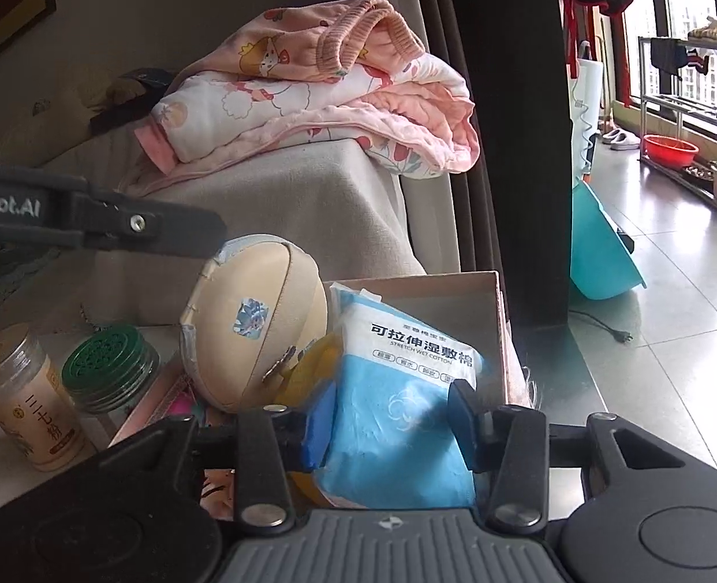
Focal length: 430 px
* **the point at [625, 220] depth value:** 1.501 m
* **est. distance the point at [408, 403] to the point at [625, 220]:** 1.759 m
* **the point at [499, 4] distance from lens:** 0.632 m
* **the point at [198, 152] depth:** 0.342 m
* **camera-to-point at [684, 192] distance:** 1.617 m
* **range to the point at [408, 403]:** 0.143 m
